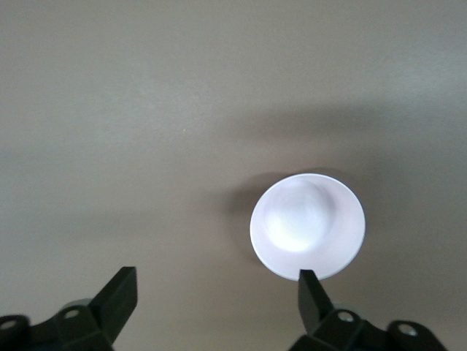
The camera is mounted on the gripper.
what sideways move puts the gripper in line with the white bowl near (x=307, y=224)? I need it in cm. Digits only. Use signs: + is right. 9.4
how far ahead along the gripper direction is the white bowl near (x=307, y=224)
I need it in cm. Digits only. 16.8
